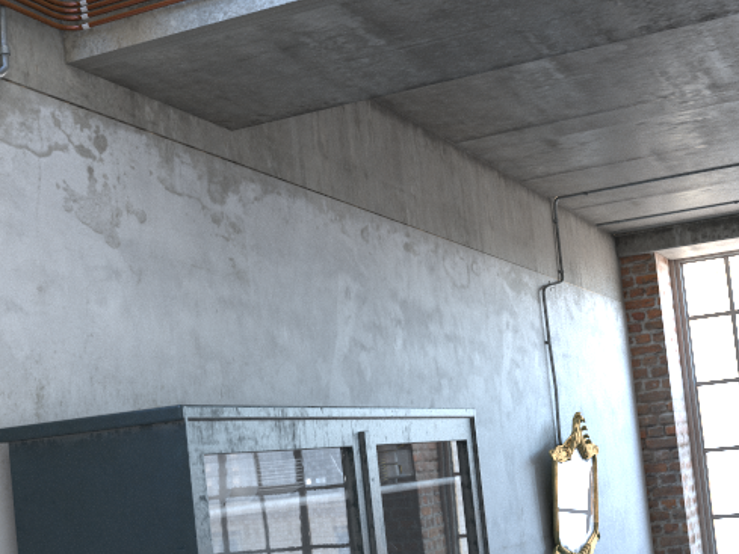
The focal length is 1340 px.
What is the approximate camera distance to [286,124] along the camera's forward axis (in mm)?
5638

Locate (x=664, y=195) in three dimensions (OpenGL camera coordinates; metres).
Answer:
(2.18, 0.59, -10.22)

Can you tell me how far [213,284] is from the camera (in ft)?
15.8

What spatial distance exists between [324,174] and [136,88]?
1581mm

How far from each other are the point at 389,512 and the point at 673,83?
11.3ft

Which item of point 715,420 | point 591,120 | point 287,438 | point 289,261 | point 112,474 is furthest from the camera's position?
point 715,420

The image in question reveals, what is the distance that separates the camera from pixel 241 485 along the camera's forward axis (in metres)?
3.56

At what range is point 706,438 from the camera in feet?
40.1

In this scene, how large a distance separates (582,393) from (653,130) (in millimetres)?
2481

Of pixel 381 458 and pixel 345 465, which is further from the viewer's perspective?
pixel 381 458

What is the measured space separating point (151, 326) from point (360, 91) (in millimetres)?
1160

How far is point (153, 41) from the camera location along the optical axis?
404 centimetres

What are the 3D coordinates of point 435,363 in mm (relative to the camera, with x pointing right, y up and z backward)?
(342, -447, -6950)

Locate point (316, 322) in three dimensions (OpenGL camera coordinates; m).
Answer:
(-0.22, -0.19, -5.61)

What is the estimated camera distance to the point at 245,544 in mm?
3530

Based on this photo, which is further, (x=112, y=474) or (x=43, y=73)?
(x=43, y=73)

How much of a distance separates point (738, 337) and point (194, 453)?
9.63m

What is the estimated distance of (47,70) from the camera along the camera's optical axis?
13.3 ft

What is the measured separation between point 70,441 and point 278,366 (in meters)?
1.87

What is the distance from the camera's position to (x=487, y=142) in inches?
311

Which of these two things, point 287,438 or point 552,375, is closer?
point 287,438

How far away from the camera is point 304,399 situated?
5381mm

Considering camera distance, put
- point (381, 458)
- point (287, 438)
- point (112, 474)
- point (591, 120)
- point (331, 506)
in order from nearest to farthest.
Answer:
point (112, 474), point (287, 438), point (331, 506), point (381, 458), point (591, 120)
